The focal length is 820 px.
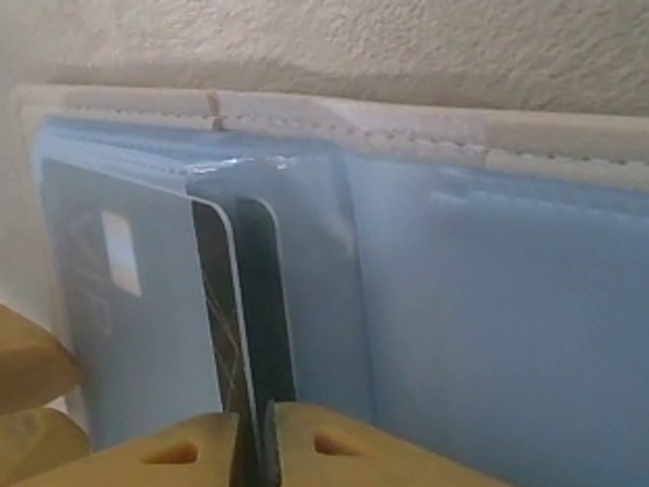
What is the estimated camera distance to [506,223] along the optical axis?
0.081 metres

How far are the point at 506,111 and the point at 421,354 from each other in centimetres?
3.1

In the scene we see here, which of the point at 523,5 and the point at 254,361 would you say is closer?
the point at 523,5

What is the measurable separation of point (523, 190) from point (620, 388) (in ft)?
0.064

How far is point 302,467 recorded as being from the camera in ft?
0.256

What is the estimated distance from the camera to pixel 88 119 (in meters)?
0.134

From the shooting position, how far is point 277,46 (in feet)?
0.314

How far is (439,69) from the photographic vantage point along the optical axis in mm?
81

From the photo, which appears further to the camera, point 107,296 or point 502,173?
point 107,296

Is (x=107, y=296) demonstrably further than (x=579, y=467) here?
Yes

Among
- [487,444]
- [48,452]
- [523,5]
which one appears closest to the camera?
[523,5]

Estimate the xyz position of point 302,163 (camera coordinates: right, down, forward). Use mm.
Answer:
(-3, -9, 94)

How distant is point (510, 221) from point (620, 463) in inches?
0.95

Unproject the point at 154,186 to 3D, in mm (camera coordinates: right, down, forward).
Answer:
(-21, -7, 101)

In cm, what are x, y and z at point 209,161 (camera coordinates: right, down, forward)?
(-1.4, -1.0, 9.8)

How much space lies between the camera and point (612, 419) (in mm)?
80

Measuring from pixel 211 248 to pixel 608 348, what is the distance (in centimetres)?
4.4

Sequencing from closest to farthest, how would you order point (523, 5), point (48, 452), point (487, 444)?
point (523, 5), point (487, 444), point (48, 452)

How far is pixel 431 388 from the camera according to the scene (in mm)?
95

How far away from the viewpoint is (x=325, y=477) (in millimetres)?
77

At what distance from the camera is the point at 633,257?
0.073m
